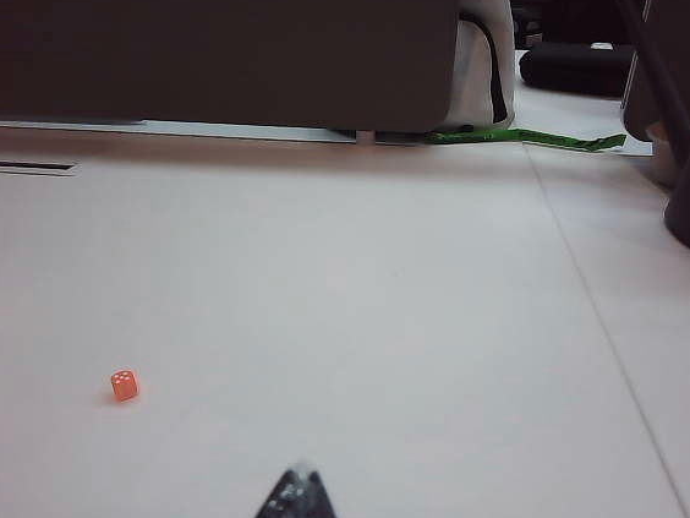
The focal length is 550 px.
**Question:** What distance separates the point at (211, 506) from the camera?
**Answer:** Approx. 25.8 cm

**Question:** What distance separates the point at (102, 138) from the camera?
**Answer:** Approx. 71.8 cm

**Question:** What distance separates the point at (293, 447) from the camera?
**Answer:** Approx. 28.7 cm

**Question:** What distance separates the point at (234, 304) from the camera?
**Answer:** Approx. 39.9 cm

